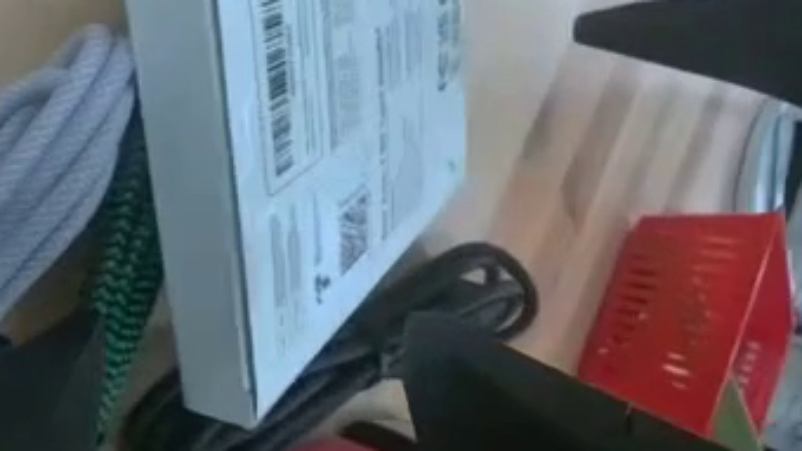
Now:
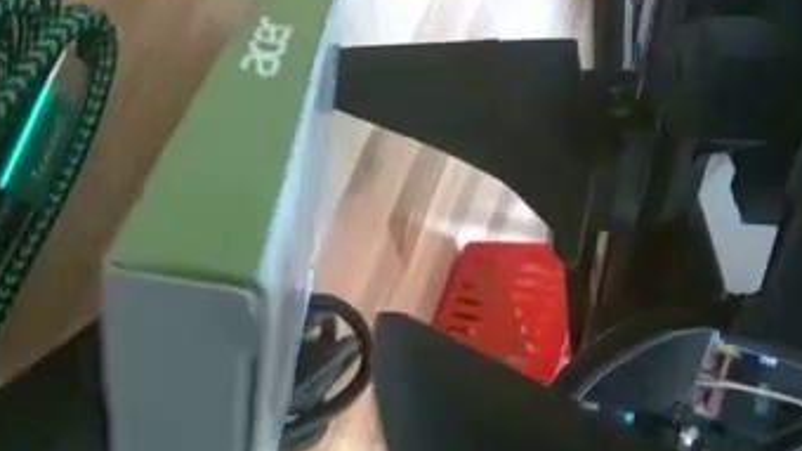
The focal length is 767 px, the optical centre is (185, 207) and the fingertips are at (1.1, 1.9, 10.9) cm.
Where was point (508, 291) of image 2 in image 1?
[688, 268]
